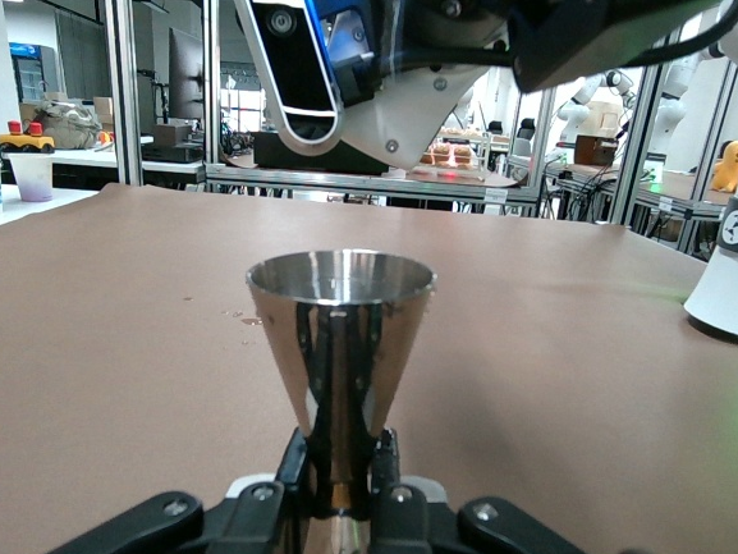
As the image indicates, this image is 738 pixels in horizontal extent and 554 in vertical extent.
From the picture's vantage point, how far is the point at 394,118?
0.245 meters

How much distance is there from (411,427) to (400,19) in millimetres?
250

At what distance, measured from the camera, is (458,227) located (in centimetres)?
102.5

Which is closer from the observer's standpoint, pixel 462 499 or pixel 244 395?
pixel 462 499

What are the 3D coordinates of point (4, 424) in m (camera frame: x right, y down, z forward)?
(-0.229, 0.092, 0.309)

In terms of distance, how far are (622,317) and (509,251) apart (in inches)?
11.41

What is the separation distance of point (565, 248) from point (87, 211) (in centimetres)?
86.6

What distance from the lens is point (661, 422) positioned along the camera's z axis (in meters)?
0.368

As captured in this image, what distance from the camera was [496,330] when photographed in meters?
0.516

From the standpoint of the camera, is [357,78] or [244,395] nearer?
[357,78]

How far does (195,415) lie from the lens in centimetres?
33.5

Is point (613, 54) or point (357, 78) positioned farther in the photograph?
point (357, 78)

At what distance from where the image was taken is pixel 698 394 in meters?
0.414

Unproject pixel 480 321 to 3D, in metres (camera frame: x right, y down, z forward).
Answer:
(0.121, 0.049, 0.537)

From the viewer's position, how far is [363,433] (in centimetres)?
12.2

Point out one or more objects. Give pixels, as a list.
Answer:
- cone-shaped stemmed glass [342, 347]

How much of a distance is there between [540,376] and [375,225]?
0.583 metres

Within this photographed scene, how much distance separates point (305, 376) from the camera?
0.365 ft
